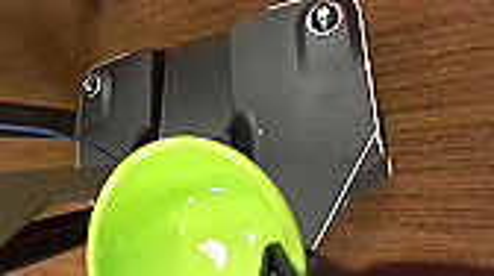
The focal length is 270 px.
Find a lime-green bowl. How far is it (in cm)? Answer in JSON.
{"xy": [186, 212], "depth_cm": 16.9}
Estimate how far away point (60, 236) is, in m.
0.310
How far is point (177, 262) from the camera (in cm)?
16.2
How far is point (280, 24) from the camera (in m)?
0.462
